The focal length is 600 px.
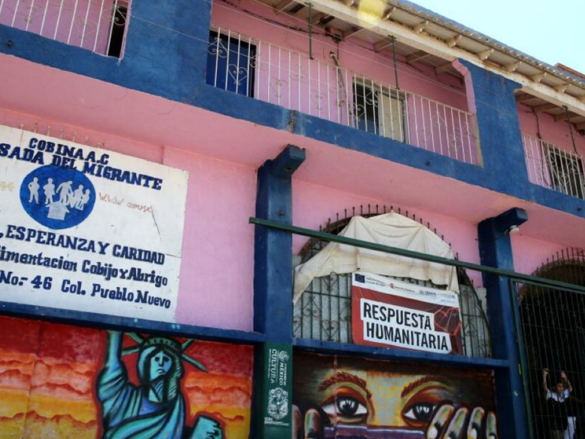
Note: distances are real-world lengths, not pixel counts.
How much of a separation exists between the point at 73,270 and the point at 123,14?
3.75m

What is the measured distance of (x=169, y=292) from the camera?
7.20 m

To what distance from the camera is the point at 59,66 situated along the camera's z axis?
6.48m

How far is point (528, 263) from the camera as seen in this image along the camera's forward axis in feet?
33.9

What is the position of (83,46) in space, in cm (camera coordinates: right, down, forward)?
(-268, -222, 782)

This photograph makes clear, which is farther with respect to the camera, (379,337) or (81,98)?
(379,337)

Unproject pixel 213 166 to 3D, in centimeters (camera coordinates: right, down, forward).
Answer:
(-106, -72, 809)

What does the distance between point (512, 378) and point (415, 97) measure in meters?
4.90

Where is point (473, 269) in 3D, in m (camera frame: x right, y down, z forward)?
(2.89, 0.80, 9.45)

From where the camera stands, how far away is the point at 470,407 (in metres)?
8.92

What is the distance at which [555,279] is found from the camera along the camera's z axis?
10838mm

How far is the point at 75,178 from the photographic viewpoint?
715cm

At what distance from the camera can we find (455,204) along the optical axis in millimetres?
9461

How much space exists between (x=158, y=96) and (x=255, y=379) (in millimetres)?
3558

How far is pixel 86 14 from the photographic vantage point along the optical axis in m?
7.97

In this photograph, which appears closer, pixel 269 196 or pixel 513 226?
pixel 269 196

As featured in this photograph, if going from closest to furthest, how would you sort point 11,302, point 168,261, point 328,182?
point 11,302, point 168,261, point 328,182

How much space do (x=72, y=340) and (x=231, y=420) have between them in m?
2.07

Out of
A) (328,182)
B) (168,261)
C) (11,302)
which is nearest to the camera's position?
(11,302)

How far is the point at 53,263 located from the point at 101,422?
1815 millimetres

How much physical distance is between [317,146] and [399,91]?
2.69m

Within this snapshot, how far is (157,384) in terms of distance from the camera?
6870mm
